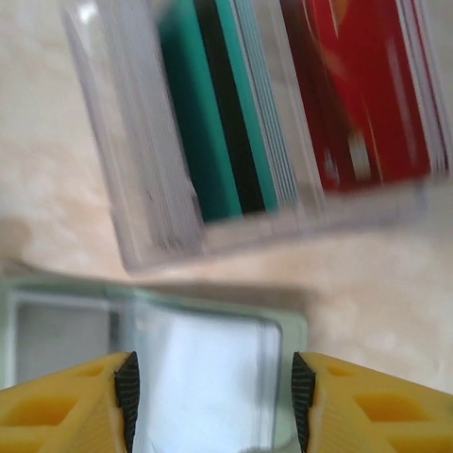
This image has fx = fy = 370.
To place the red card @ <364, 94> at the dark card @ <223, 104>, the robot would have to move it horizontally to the left in the image.
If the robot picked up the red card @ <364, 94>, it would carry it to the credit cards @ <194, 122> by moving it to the left in the frame.
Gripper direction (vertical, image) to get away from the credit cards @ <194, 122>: down.
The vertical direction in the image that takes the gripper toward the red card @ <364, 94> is up.
